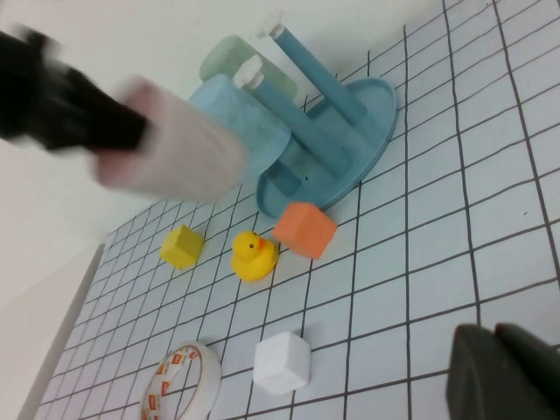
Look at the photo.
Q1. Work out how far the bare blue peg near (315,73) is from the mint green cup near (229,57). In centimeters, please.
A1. 8.7 cm

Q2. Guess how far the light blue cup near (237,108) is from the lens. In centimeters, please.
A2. 48.6 cm

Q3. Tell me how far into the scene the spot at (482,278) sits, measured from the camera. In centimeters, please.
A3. 34.0 cm

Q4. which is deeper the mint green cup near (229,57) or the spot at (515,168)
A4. the mint green cup near (229,57)

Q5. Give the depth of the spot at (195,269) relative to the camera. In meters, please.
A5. 0.638 m

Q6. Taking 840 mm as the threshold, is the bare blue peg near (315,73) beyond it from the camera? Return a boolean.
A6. false

